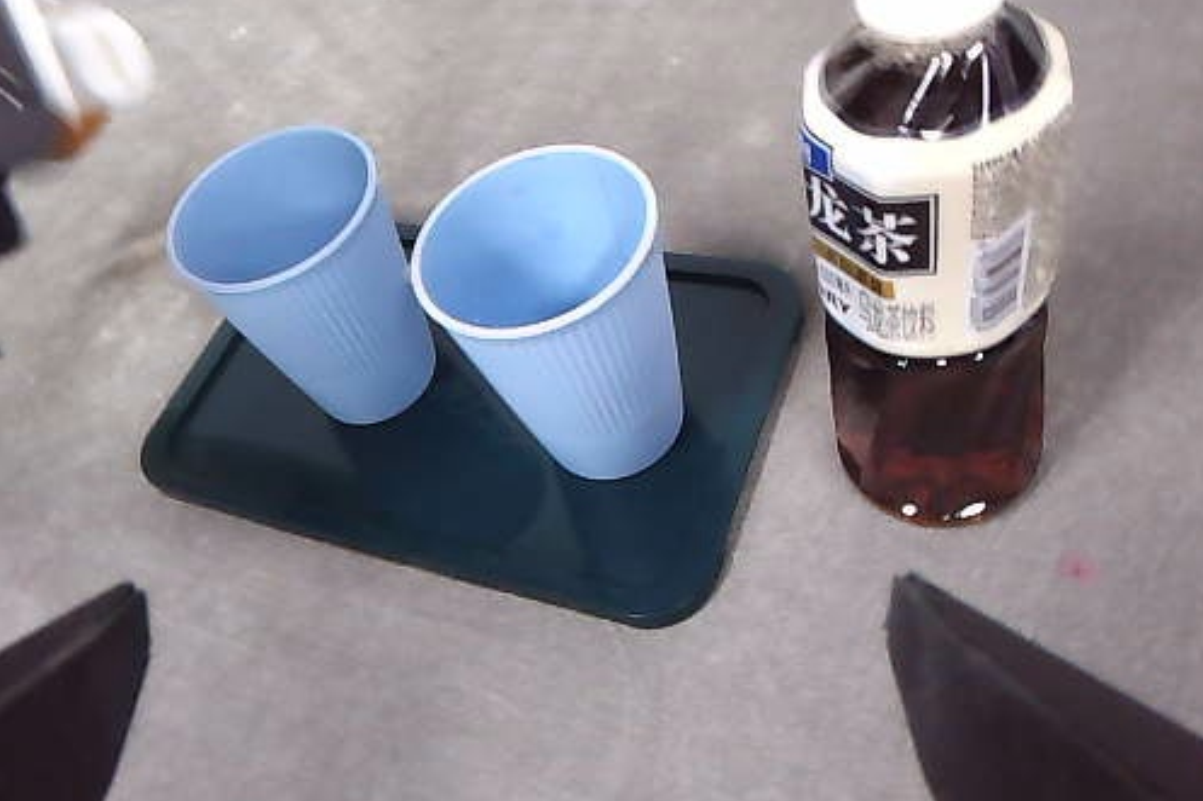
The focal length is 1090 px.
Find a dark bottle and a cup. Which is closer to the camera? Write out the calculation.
Dark bottle: pixel (937, 107), depth: about 24.1 cm
Cup: pixel (281, 233), depth: about 44.6 cm
Compare the depths: 24.1 < 44.6
Closer: dark bottle
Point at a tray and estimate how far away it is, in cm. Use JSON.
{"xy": [446, 490], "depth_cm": 43.3}
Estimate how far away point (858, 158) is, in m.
0.252
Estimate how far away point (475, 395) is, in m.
0.457
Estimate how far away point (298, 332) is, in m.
0.404
